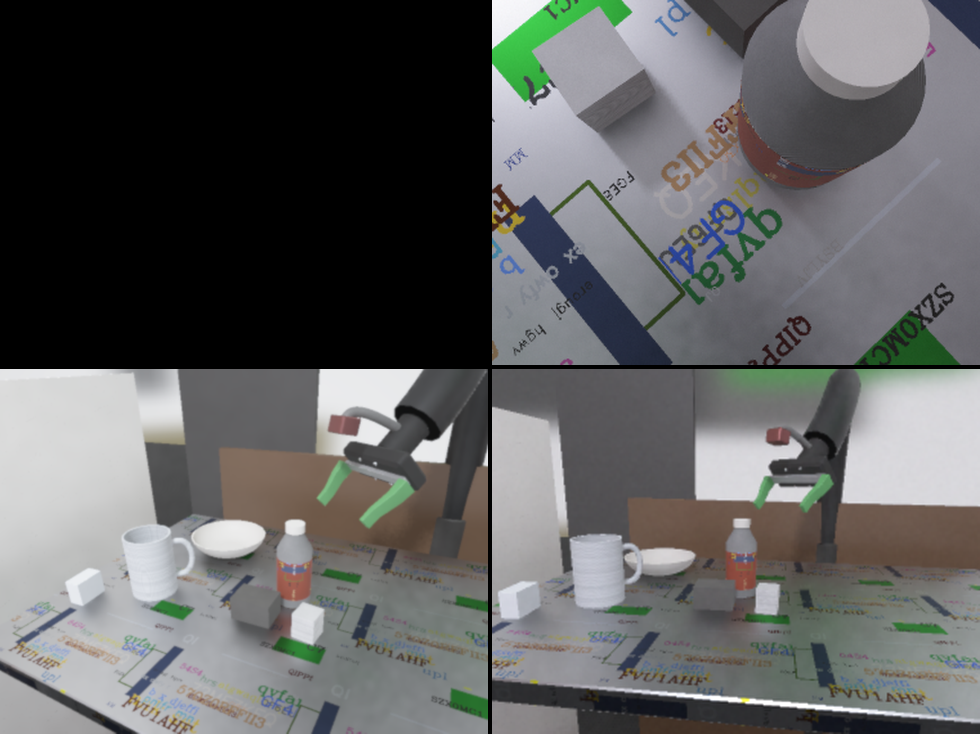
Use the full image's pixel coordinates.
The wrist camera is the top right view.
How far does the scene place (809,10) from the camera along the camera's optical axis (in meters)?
0.14

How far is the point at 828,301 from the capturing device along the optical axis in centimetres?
26.7

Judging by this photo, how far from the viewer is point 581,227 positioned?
0.27m

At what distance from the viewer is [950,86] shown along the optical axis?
0.906ft

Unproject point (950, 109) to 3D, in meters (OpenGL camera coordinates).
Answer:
(0.102, 0.035, -0.275)

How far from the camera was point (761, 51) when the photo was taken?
168 mm

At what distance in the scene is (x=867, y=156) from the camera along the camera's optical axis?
0.17 metres

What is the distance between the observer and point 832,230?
269mm

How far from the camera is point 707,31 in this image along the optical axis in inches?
10.91

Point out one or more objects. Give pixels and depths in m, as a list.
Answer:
- block [594, 69]: 0.233 m
- bottle [832, 78]: 0.135 m

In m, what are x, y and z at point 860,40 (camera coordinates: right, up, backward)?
(0.030, 0.034, -0.134)
